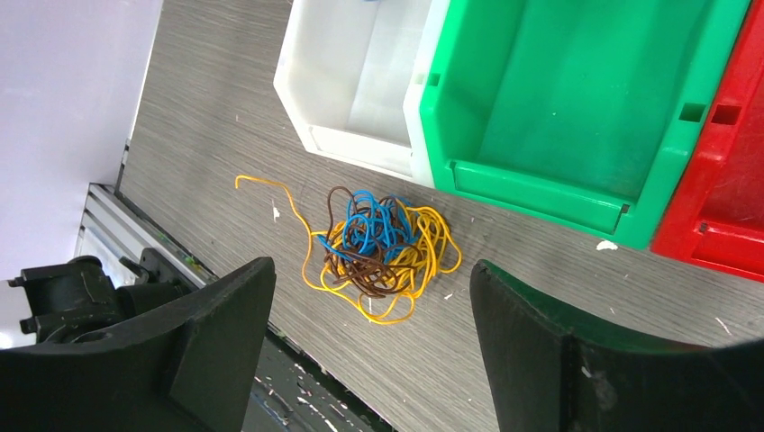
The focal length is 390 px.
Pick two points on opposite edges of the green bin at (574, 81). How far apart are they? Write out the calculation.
Physical size ≈ 12.1 cm
Edges: (437, 48), (701, 126)
Apparent size = √((701 − 437)² + (126 − 48)²) = 275 px
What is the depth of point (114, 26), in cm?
55.6
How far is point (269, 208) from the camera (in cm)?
38.7
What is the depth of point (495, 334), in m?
0.120
